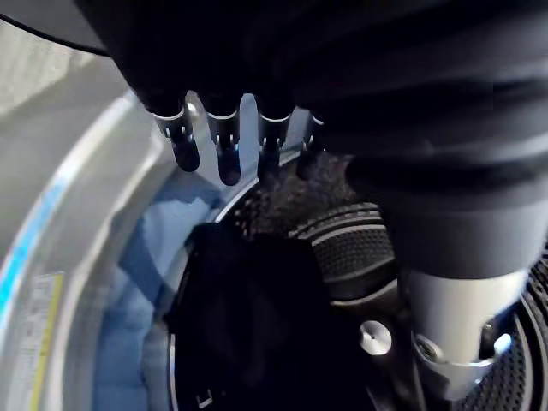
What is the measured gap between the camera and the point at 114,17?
0.206 feet

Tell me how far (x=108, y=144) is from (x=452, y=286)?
0.730 feet

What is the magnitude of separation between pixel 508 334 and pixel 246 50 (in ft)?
0.340

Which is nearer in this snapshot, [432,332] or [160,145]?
[432,332]

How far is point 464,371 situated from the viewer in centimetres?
7.5

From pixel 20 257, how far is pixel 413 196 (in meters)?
0.242

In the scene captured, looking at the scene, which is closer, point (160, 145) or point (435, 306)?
point (435, 306)

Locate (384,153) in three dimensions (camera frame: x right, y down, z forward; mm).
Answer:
(22, -13, 55)

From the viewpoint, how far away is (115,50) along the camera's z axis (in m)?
0.074

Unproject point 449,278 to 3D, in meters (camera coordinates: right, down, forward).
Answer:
(0.040, 0.015, 0.061)

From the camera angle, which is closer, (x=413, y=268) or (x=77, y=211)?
(x=413, y=268)

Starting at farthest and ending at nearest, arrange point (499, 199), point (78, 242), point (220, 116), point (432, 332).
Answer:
point (78, 242), point (220, 116), point (432, 332), point (499, 199)

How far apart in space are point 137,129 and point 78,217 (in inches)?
2.94

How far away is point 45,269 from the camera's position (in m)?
0.171

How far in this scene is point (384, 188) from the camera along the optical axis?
0.059 metres

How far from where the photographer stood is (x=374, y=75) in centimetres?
4.9

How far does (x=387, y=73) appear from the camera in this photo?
0.157 ft

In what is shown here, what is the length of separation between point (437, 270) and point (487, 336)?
0.084 feet

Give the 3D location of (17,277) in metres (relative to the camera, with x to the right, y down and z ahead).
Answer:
(-0.177, 0.043, 0.172)

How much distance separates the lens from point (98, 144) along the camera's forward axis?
0.190m

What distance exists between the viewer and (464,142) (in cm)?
4.6

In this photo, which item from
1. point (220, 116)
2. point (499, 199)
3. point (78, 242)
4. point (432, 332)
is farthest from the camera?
point (78, 242)

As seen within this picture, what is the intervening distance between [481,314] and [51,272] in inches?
8.90
